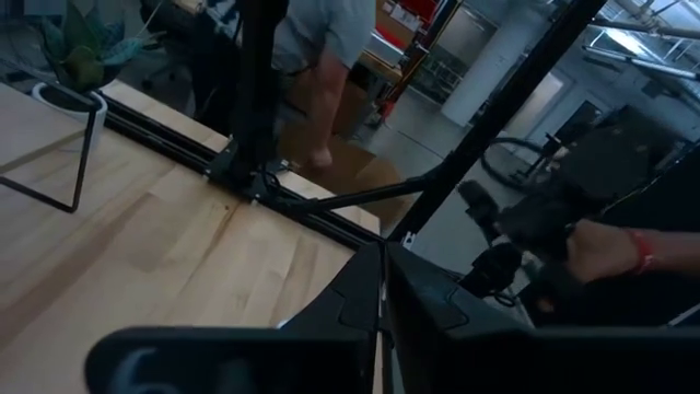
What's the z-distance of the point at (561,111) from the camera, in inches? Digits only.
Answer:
222.7
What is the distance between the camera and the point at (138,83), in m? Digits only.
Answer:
2.616
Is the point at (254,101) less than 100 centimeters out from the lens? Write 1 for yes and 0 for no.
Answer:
1
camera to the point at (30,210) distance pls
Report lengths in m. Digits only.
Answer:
0.474
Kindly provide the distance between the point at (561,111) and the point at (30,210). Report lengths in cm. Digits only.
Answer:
659.0
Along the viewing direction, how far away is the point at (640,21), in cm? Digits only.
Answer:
491.3
